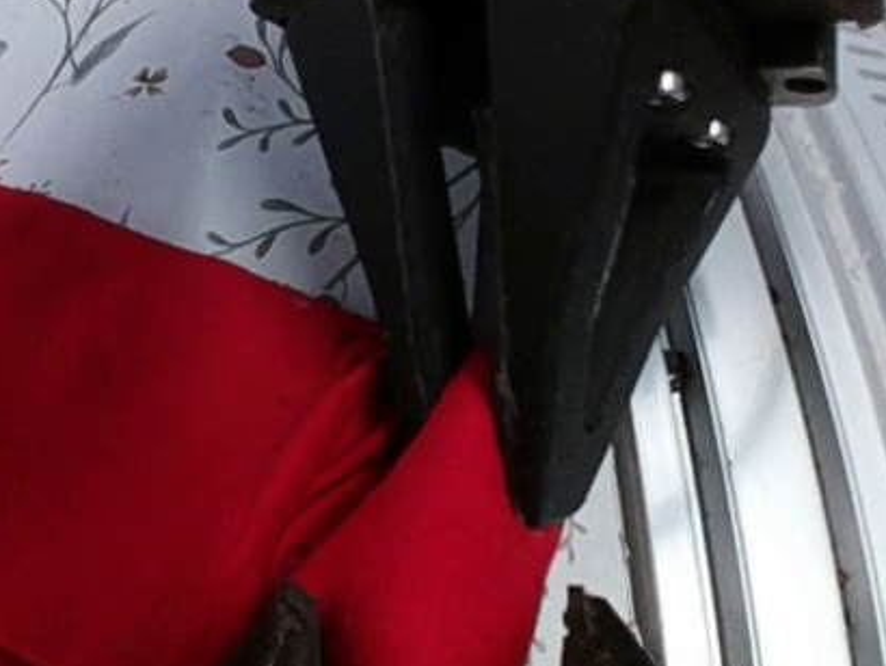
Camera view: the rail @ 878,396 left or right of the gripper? Relative to the end effector, the rail @ 878,396 falls on the right.
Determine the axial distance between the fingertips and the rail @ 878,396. In the gripper's forward direction, the gap from the tips to the rail @ 878,396 measures 0.051 m.
